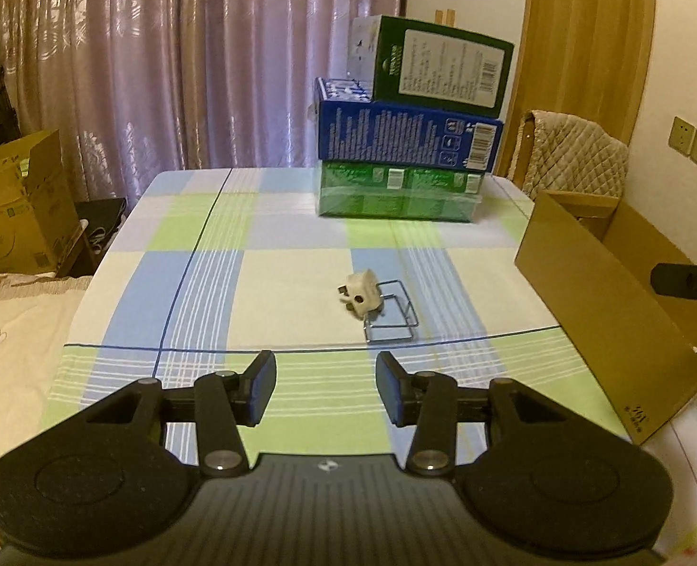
Q: Which is farther out, the spot at 111,48 or the spot at 206,412?
A: The spot at 111,48.
Q: what's the real distance the spot at 329,388 to the spot at 396,244
Measure in centimetres. A rough figure will do. Don't use digits.
A: Twenty-six centimetres.
Q: Let me know the depth of the spot at 396,244. Measure in centimetres. A rough figure will do. Don't use digits.
A: Fifty-one centimetres.
Q: Tell me if the spot at 329,388 is nearer to the camera than 62 centimetres. (yes/no)
A: Yes.
